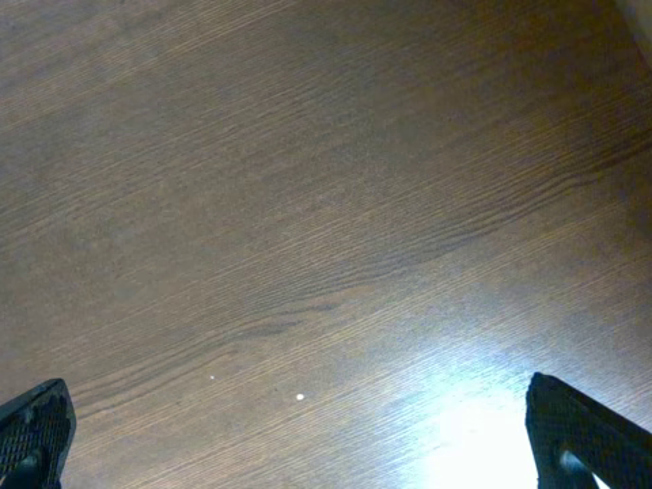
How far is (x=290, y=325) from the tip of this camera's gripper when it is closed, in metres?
0.304

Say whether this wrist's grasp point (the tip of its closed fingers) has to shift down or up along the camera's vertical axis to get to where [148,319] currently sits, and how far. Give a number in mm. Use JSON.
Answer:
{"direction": "down", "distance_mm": 33}

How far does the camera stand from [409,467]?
0.397 m

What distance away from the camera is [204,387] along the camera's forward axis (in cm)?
38.2

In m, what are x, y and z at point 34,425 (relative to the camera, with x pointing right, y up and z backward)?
(-0.053, -0.033, -0.074)

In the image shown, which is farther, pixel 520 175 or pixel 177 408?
pixel 520 175

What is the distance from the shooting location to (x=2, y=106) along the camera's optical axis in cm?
38.1

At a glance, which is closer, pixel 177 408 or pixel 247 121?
pixel 177 408

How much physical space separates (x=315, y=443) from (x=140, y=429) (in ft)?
0.508

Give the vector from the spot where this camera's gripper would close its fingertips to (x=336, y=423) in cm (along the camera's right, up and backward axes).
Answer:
(1.8, -12.4, -29.8)

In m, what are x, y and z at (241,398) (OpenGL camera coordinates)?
(-0.076, -0.137, -0.385)

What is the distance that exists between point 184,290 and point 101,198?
113 mm

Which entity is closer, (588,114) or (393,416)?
(393,416)

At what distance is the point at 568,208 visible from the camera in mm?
433

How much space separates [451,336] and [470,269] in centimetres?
6.3

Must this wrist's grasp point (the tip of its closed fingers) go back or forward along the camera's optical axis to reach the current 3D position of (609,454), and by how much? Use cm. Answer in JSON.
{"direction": "back", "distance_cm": 2.2}

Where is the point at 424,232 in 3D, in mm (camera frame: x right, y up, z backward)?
(89, 11, -415)

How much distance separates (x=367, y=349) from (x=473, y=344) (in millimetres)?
97

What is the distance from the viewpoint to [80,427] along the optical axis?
0.286 ft

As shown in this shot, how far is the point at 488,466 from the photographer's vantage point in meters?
0.405

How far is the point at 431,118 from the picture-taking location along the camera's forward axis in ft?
1.396

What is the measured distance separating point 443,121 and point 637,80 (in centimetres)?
19.5

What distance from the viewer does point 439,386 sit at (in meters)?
0.406

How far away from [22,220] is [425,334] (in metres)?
0.381

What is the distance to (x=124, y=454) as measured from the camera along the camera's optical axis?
0.370 metres
